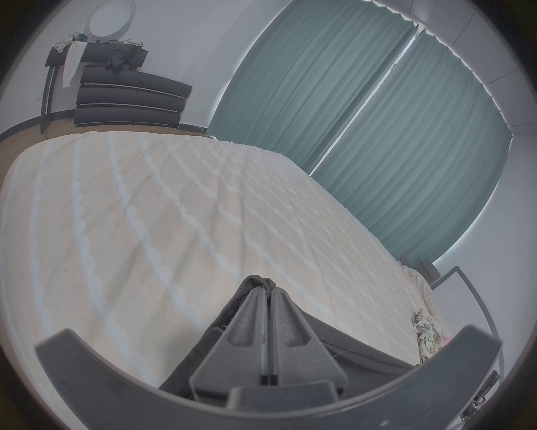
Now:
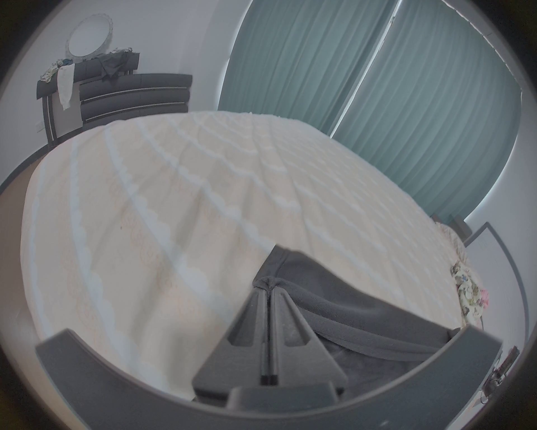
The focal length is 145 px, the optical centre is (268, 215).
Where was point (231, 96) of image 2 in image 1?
[224, 116]
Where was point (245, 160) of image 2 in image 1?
[201, 205]
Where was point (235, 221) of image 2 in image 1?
[166, 284]
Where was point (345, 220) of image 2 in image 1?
[293, 282]
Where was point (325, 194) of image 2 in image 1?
[279, 250]
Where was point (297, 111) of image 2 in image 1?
[283, 144]
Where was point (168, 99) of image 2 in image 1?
[163, 105]
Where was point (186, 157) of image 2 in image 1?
[141, 193]
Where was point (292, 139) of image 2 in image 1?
[264, 178]
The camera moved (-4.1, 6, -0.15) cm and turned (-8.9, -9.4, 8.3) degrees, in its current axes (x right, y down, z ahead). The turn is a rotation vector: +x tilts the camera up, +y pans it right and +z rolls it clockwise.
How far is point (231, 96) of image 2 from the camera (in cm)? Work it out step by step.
Same point in image 1: (224, 116)
Lens distortion: too large to triangulate
Depth by eye ≈ 153.0 cm
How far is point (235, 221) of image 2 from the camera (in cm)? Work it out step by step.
Same point in image 1: (166, 284)
Lens distortion: too large to triangulate
Depth by eye ≈ 15.9 cm
